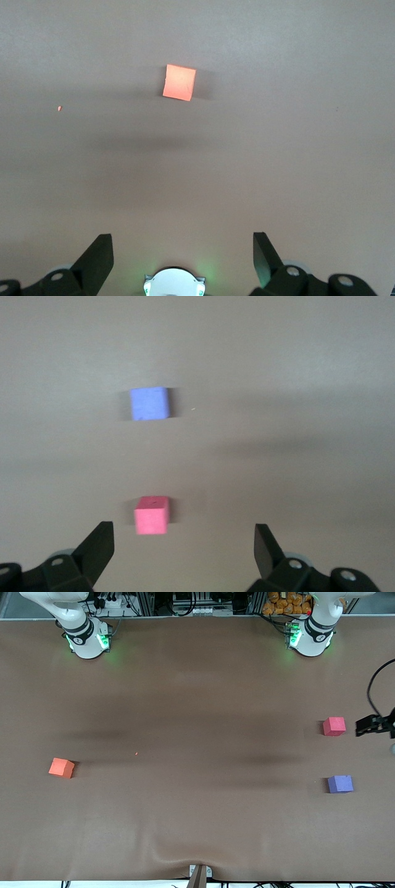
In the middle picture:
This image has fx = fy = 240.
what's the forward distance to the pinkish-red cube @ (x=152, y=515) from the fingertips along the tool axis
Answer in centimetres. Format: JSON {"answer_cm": 32.1}
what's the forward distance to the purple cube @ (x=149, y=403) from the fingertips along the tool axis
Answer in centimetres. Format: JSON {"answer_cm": 28.8}
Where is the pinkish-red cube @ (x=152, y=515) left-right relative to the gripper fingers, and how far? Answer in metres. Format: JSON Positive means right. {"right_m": -0.087}
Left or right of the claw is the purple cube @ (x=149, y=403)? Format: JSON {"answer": "left"}
